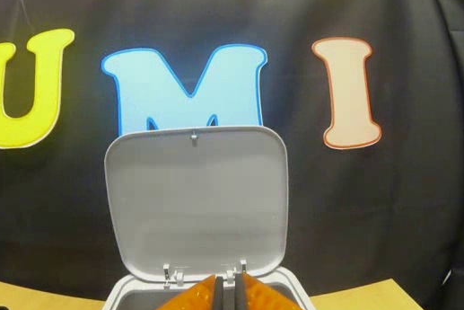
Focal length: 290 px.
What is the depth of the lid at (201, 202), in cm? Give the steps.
Real size: about 18.8 cm
Endpoints: (109, 209), (287, 197)
Apparent size = sqrt((287 - 109)^2 + (209 - 197)^2) = 178 px
Depth = focal length * real size / apparent size = 290 * 18.8 / 178 = 30.6 cm
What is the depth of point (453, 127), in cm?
63.7
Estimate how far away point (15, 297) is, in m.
0.496
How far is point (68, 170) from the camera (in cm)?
55.6
